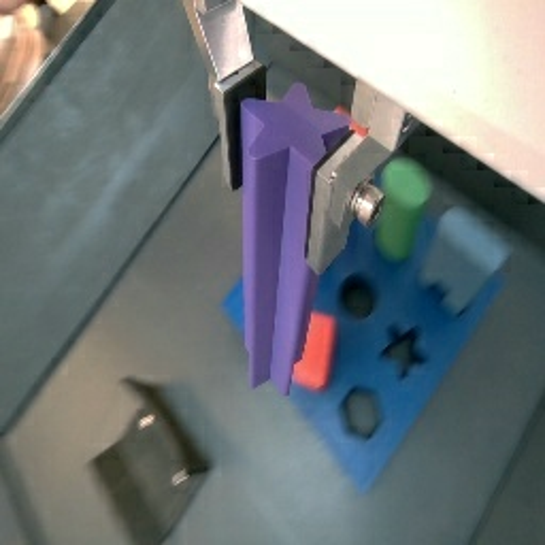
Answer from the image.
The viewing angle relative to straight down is 23 deg.
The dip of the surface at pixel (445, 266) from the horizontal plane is 90 deg.
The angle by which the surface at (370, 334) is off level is 1 deg.
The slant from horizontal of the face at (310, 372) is 3 deg.
